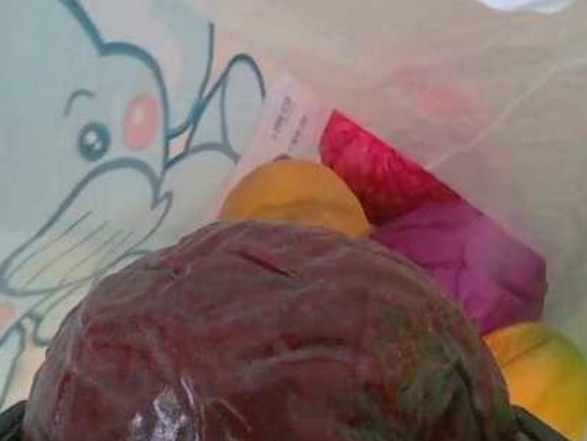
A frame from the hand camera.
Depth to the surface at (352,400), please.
I'd estimate 6.7 centimeters.
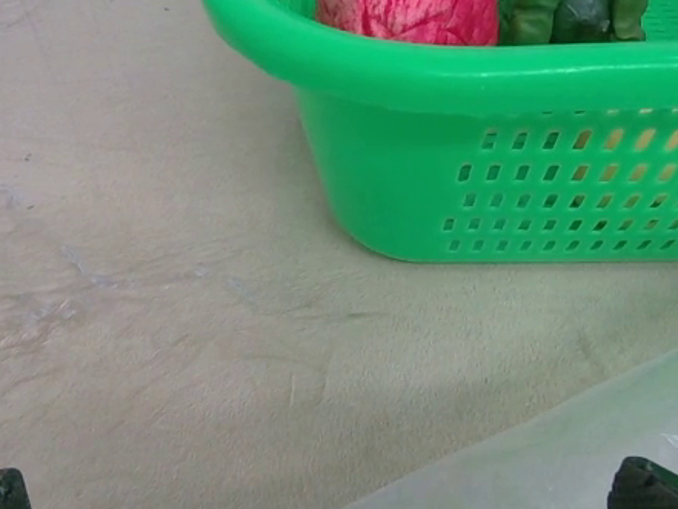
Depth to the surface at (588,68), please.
I'd estimate 11.7 centimeters.
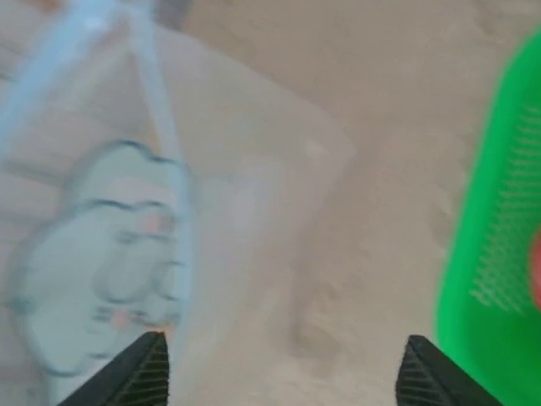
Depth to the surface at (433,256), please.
I'd estimate 41.1 centimeters.
